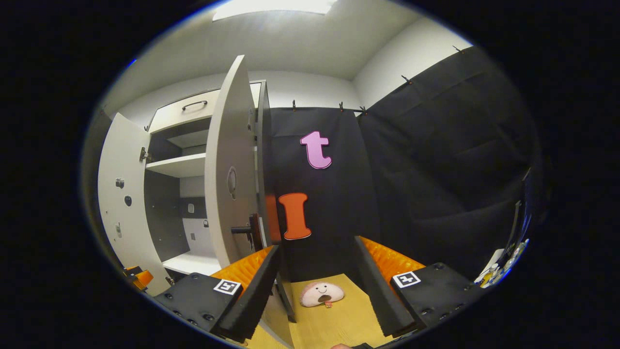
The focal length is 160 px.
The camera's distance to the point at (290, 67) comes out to 155.8 centimetres.
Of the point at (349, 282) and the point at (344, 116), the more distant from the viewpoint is the point at (344, 116).
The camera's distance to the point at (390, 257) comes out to 9.4 centimetres.
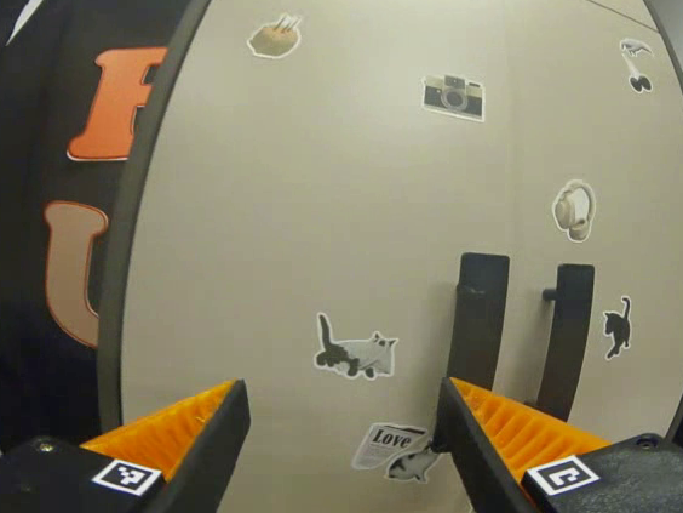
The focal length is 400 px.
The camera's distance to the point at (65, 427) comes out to 62.5 centimetres.
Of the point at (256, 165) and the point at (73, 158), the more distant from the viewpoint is the point at (73, 158).
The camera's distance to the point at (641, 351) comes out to 25.5 centimetres.
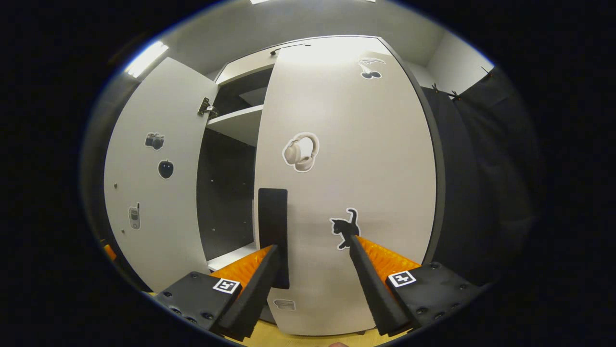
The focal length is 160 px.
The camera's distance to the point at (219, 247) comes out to 38.8 centimetres.
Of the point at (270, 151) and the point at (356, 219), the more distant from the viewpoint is the point at (270, 151).
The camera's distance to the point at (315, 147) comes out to 19.8 centimetres.
